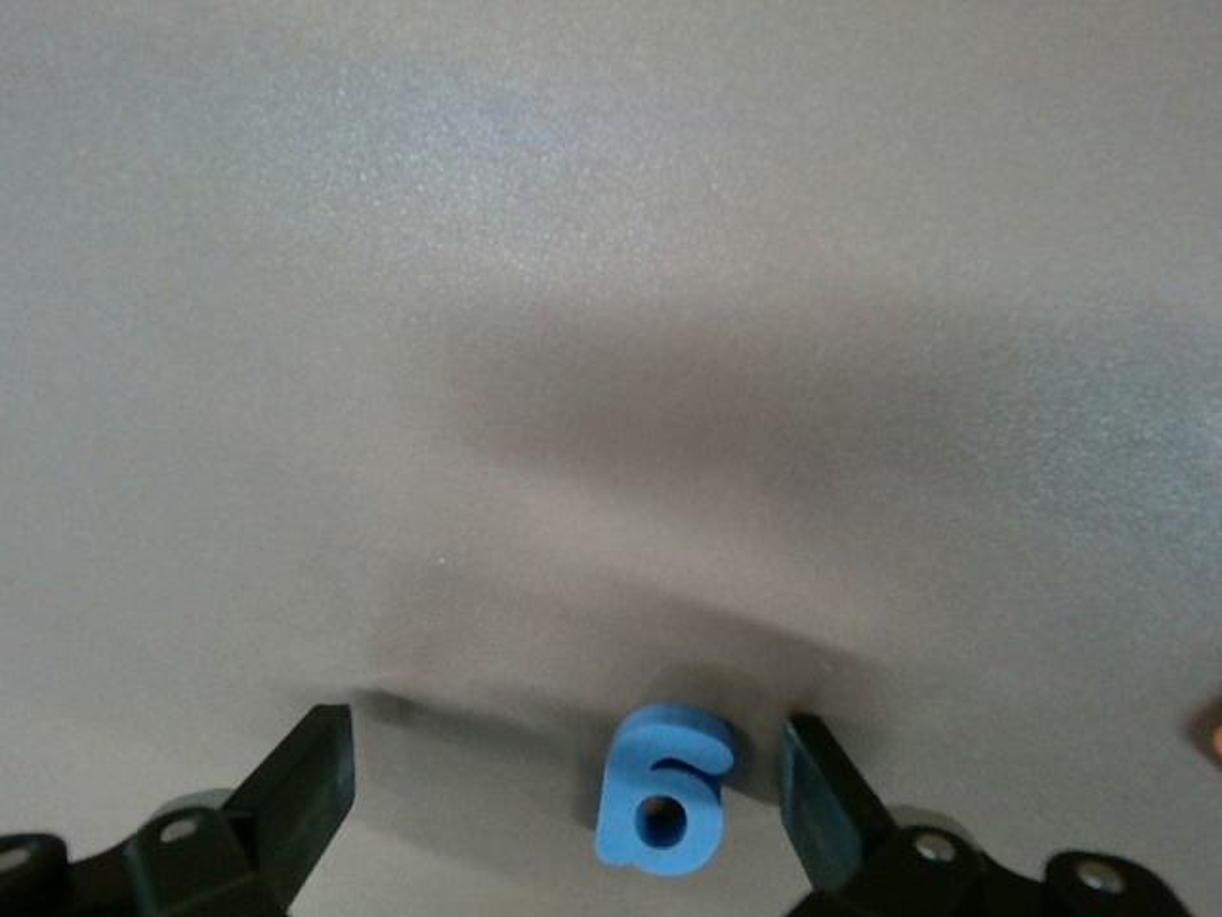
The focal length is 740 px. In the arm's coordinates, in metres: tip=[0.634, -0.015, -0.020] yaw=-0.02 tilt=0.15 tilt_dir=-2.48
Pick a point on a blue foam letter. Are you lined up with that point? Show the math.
Blue foam letter: pixel (673, 749)
Spot straight below the gripper: (570, 746)
Gap right in the image ≈ 0.024 m
Gap up in the image ≈ 0.014 m
Image right, in the arm's axes = (cos(yaw), sin(yaw)) = (cos(-0.02), sin(-0.02)) = (1.000, -0.020)
Image up, in the arm's axes = (-sin(yaw), cos(yaw)) = (0.020, 1.000)
Move = gap right × image right + gap up × image up = 0.024 × (1.000, -0.020) + 0.014 × (0.020, 1.000) = (0.024, 0.014) m
Target = tip + move = (0.634, -0.015) + (0.024, 0.014) = (0.658, -0.001) m
Length of the move = √(0.024² + 0.014²) = 0.028 m
Lined up (within 0.02 m)? 0.028 ≥ 0.02, so no
